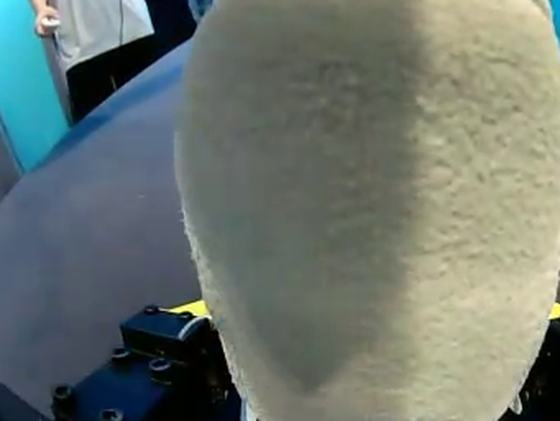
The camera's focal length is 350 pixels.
Question: Find the distance between the surface at <347, 314> and the camera. Tell me briefly.
Answer: Maybe 51 millimeters.

Question: Distance of the surface at <117, 293> relative to the surface at <347, 314>? Tell me briefly.
Answer: approx 158 millimeters

Question: What's the camera's distance to the surface at <493, 13>? Tell me briefly.
Answer: Its depth is about 35 millimeters.

